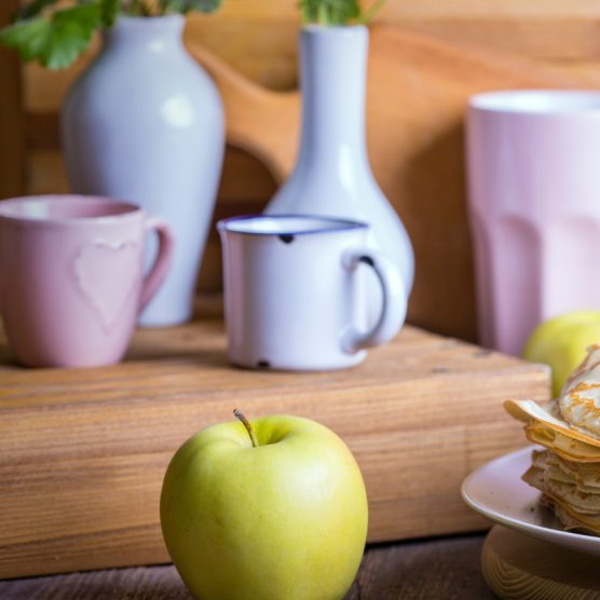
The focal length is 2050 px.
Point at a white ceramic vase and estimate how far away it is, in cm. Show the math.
Pixel: (150, 144)
Edge pixels: (126, 17), (183, 319)
Span in pixels = √((183 - 126)² + (319 - 17)²) = 307 px
Physical span ≈ 14.9 cm
Distance = focal length · physical span / span in pixels = 2050 · 14.9 / 307 = 99.5 cm
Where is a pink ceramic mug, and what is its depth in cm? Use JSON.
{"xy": [563, 205], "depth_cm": 102.7}
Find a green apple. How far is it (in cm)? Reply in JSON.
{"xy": [266, 519], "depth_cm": 75.0}
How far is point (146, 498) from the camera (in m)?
0.828
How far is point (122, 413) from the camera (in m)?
0.821
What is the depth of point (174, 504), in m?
0.761
